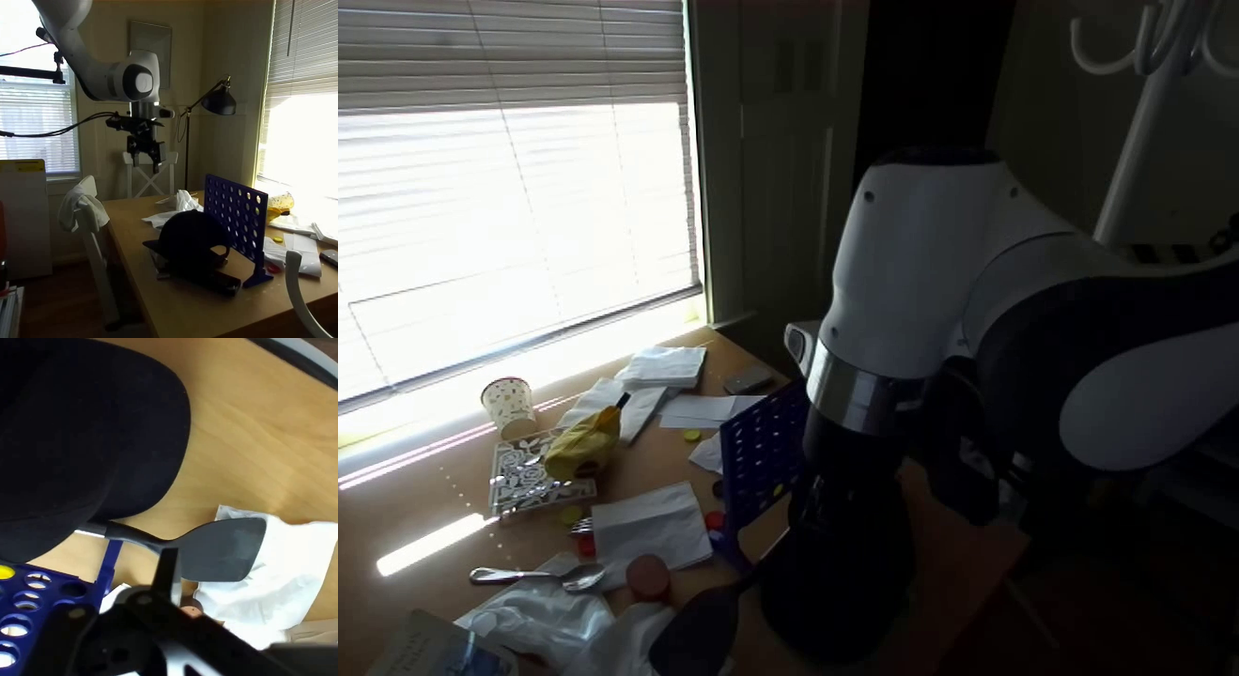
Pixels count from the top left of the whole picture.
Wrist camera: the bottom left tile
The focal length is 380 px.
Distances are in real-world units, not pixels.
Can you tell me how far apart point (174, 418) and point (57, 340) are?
114 mm

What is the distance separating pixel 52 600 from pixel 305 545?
0.286 meters

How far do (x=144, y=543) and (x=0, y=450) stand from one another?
0.197 m

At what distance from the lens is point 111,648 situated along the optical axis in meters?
0.114

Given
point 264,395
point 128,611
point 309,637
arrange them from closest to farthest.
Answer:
point 128,611 < point 264,395 < point 309,637

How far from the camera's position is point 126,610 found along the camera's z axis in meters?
0.113

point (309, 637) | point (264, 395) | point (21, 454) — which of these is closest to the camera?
point (21, 454)

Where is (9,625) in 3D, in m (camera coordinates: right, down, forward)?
(-0.131, 0.100, 0.331)

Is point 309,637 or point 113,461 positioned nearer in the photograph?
point 113,461

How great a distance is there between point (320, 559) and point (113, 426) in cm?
29.8

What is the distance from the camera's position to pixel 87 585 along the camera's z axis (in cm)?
40.3

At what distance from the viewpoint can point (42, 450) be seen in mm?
261

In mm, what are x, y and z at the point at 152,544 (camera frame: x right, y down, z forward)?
(-17, 40, 408)

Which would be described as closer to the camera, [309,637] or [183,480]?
[183,480]

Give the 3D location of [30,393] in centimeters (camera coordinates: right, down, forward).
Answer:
(-8.8, -7.3, 25.8)

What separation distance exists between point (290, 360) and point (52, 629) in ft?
1.835

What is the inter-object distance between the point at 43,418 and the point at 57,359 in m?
0.054

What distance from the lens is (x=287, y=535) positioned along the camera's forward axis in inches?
17.20

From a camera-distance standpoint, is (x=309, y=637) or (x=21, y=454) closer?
(x=21, y=454)

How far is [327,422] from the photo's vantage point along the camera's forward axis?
387mm

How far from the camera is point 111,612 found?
4.66 inches

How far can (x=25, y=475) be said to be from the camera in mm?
256

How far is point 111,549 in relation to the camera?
1.423 ft
